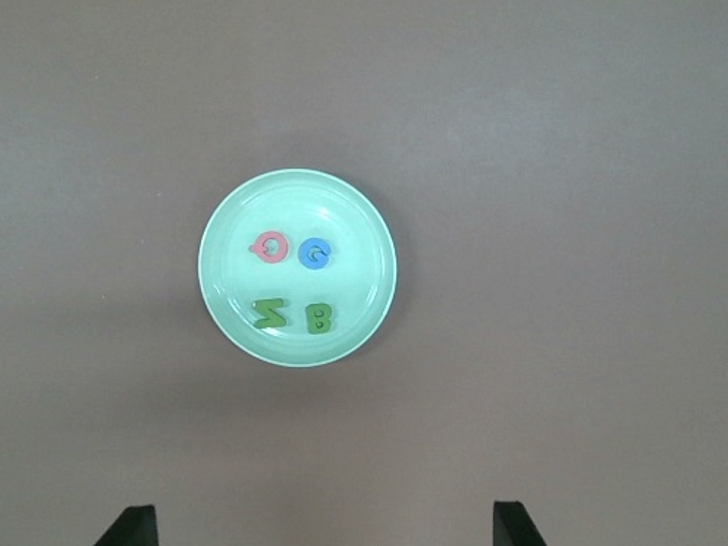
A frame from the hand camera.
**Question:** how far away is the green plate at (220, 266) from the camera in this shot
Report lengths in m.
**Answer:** Somewhere near 0.581 m.

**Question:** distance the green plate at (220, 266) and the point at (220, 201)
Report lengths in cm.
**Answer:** Around 6.6 cm.

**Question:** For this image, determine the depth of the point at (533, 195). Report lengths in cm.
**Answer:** Roughly 57.5 cm from the viewpoint.

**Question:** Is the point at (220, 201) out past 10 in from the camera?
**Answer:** Yep.

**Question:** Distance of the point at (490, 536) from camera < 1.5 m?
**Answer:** Yep.

